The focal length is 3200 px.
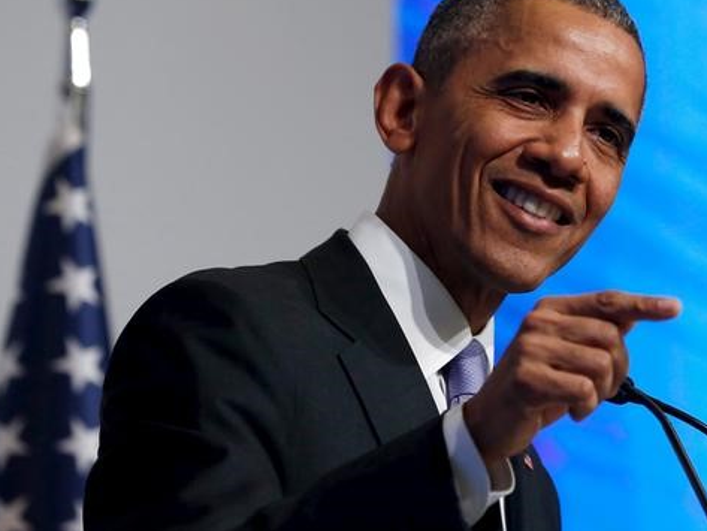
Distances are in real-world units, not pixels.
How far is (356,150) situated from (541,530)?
3.37m

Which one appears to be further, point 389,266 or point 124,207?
point 124,207

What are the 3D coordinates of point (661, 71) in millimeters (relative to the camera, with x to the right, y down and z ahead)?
(662, -418, 6883)

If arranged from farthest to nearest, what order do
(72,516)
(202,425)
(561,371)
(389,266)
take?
1. (72,516)
2. (389,266)
3. (202,425)
4. (561,371)

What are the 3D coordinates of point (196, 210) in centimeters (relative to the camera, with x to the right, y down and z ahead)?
(-33, -12, 674)

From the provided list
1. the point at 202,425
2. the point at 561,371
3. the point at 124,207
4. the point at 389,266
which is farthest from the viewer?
the point at 124,207

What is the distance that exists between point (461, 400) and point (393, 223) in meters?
0.42

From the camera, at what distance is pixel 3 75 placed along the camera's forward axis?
20.6 feet

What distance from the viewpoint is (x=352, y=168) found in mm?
7232

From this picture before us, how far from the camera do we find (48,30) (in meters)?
6.40

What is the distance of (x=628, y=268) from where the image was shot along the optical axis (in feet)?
22.2

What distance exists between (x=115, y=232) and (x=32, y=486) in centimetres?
115

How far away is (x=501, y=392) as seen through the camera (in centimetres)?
255

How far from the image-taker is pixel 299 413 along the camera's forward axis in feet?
10.4

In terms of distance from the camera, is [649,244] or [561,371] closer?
[561,371]

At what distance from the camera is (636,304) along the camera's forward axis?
243 cm

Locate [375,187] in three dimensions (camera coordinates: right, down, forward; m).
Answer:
(0.05, -0.18, 7.30)

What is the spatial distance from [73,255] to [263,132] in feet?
4.24

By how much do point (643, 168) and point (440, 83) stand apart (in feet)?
9.48

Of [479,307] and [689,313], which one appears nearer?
[479,307]

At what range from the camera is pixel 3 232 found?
20.3 ft

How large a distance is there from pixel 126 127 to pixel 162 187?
0.16m

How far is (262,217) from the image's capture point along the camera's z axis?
6.94 meters
